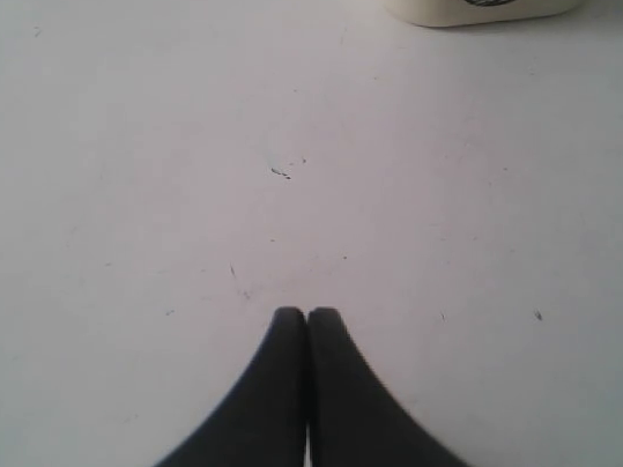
<question>Give the depth of point <162, 346> relative to the camera. Use inches. Reply in plain English.</question>
<answer>Depth: 10.5 in.</answer>
<question>I want to know how far point <569, 268> is from the camera. Use inches. Reply in plain English.</question>
<answer>It's roughly 11.4 in from the lens.</answer>
<question>What's the camera depth reading for point <215, 46> in inches? Reply in plain English.</question>
<answer>Its depth is about 17.4 in.</answer>
<question>Measure point <228, 142> to point <406, 115>, straight line. Use inches. Reply in plain English.</question>
<answer>4.7 in or so.</answer>
<question>If you stretched a string from point <569, 268> straight to point <162, 346>, how long would it be in inches? Reply in plain English.</question>
<answer>Roughly 7.9 in.</answer>
